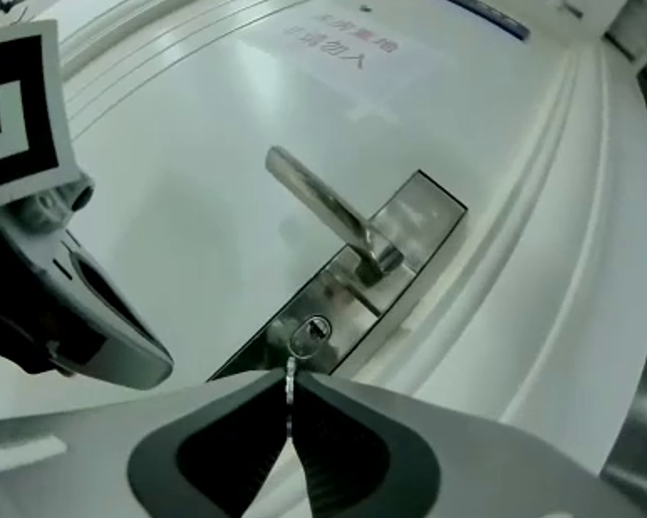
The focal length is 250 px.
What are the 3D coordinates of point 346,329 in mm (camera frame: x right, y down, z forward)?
(19, 58, 206)

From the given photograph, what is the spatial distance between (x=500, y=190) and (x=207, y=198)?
338 mm

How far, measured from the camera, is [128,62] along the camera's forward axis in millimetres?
343

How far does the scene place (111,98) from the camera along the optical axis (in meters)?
0.309

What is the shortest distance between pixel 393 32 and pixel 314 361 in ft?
1.806

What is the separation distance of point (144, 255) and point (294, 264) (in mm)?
161

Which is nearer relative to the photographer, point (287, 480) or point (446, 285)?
point (287, 480)

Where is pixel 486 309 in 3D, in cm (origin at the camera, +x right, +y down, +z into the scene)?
(13.5, 4.2, 19.0)

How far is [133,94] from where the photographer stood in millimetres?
308

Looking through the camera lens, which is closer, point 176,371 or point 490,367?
point 490,367

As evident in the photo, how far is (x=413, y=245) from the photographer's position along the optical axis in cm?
23.8

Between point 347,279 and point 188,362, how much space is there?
163mm

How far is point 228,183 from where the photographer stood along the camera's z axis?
0.258m

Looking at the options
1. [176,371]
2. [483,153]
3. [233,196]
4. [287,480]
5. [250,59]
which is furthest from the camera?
[250,59]

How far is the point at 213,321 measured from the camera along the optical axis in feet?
0.707

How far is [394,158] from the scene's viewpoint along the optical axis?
0.903ft

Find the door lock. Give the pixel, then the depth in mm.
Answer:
[310, 334], 205 mm

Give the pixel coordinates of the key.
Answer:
(290, 372)

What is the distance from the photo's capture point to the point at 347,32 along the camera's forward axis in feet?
1.180
